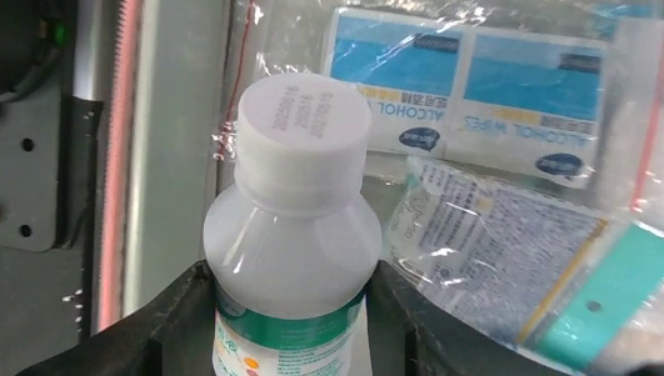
Measured from the camera, the closer of the surface at (260, 365) and the surface at (514, 111) is the surface at (260, 365).
The range from the camera to the surface at (500, 279) is 20.6cm.
Between the surface at (500, 316) and the surface at (169, 155), the one closer to the camera is the surface at (169, 155).
The surface at (628, 116) lies at roughly 18.6cm from the camera.
The camera depth at the surface at (470, 260) is 20.6cm.
